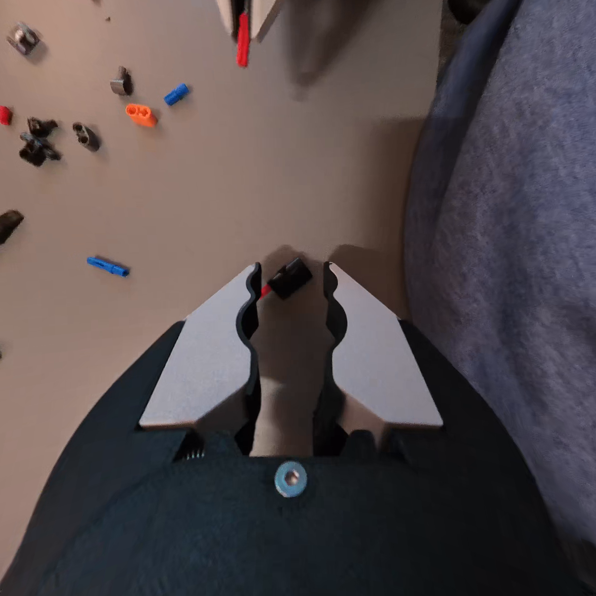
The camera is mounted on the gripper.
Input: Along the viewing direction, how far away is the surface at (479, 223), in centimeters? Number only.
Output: 12.2
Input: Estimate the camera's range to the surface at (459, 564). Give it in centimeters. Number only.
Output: 4.1
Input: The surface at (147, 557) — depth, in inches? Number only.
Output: 1.6
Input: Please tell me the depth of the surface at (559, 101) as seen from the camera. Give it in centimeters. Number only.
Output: 10.4
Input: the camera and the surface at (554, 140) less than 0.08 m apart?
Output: Nope
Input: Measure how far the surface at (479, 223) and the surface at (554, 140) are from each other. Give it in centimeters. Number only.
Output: 3.7
